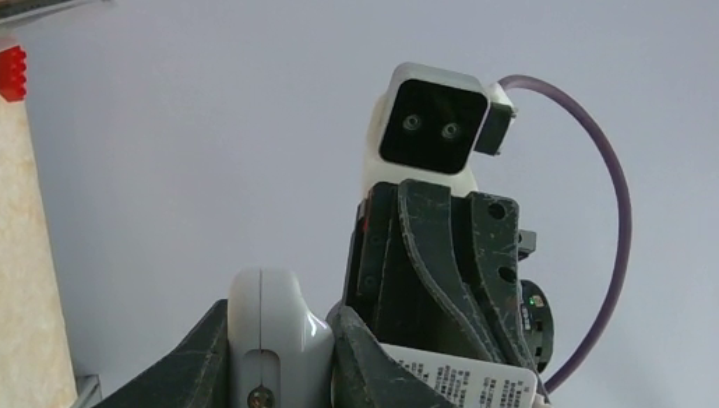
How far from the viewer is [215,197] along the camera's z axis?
0.813 m

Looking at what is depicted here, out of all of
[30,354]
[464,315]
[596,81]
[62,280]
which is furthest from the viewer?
[596,81]

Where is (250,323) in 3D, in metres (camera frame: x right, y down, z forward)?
(-0.020, 0.022, 0.110)

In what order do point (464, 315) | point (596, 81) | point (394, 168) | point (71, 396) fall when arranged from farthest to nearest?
point (596, 81), point (71, 396), point (394, 168), point (464, 315)

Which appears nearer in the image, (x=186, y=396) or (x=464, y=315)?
(x=186, y=396)

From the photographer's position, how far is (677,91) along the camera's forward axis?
89.6 centimetres

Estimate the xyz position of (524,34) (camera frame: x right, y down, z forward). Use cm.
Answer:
(21.7, -22.6, 85.6)

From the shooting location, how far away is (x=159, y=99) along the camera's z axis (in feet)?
2.591

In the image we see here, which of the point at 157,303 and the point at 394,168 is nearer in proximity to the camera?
the point at 394,168

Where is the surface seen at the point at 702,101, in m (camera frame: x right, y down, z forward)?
(0.469, -0.139, 0.903)

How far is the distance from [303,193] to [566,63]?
1.302 feet

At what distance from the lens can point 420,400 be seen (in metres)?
0.087

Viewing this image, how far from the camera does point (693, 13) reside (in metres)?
0.888

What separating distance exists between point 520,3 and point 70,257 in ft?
2.301

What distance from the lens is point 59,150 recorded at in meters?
0.775

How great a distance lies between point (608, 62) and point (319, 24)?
0.397 meters

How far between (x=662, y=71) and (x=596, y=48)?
0.325 ft

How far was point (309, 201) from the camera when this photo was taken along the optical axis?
0.833 m

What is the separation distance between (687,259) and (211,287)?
684 mm

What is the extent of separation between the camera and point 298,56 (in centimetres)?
81.2

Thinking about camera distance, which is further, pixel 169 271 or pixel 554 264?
pixel 554 264

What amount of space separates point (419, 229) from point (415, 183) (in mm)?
24

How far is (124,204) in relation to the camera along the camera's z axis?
31.33 inches
